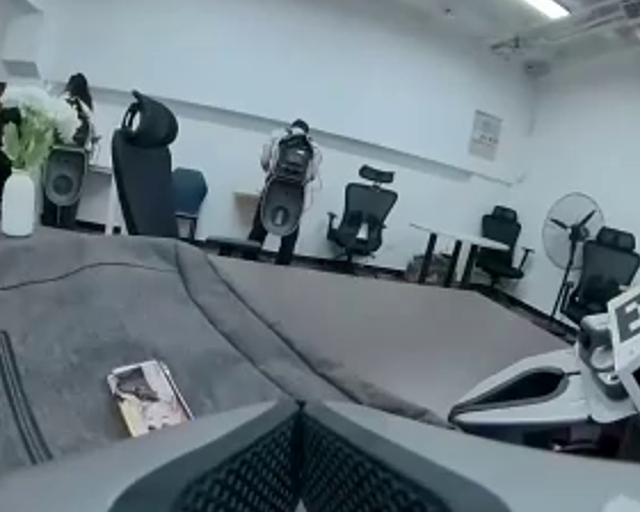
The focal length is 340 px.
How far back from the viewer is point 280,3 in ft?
8.828

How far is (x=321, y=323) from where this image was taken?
50.4 centimetres

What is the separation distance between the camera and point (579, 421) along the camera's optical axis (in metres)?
0.177

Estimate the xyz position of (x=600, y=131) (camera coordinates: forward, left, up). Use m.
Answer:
(2.821, -2.814, 1.194)

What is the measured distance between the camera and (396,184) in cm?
354.2

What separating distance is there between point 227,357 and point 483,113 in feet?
13.498

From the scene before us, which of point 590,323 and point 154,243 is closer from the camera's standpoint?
point 590,323

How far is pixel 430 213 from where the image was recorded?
3.729 meters

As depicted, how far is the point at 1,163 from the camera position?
222.1cm

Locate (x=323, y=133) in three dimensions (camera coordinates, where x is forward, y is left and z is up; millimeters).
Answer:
(3206, -41, 1181)

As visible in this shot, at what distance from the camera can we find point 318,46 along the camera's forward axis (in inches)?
114.32

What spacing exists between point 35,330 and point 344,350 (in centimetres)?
33.9

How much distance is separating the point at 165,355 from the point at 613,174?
3872 mm

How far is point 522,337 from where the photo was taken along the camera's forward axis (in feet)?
1.981

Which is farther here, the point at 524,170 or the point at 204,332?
the point at 524,170

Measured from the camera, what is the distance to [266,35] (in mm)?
2759

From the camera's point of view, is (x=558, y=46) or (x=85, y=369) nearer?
(x=85, y=369)

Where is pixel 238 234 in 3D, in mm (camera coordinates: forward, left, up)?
(3293, 789, 210)

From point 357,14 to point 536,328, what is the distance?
331.9cm

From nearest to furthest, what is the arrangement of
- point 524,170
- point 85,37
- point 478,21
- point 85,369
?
1. point 85,369
2. point 85,37
3. point 478,21
4. point 524,170

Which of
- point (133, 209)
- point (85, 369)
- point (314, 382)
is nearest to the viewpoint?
point (85, 369)

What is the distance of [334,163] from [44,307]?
3.277 m

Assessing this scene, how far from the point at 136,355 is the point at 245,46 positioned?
323.9 cm
